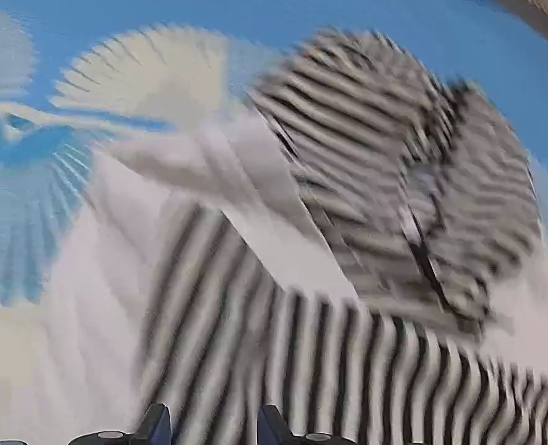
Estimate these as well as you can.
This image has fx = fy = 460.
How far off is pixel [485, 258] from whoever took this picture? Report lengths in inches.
The camera is 13.0 in from pixel [485, 258].

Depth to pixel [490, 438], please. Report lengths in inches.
It's 10.1 in away.

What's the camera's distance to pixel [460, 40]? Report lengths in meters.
Close to 0.619 m.

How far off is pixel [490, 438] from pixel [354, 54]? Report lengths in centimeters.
About 34.2 cm.

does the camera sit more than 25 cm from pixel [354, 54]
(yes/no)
Yes

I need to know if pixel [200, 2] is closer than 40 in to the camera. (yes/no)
Yes

